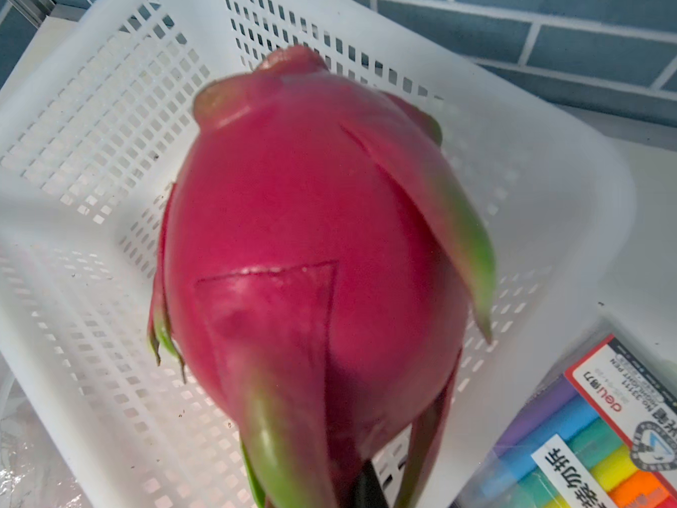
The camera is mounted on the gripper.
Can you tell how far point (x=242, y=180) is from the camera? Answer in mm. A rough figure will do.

69 millimetres

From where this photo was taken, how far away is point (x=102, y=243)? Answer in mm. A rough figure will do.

299 millimetres

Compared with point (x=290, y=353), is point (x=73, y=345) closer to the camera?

no

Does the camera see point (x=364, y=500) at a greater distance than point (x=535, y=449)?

no

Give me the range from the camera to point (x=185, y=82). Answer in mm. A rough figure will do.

301 millimetres

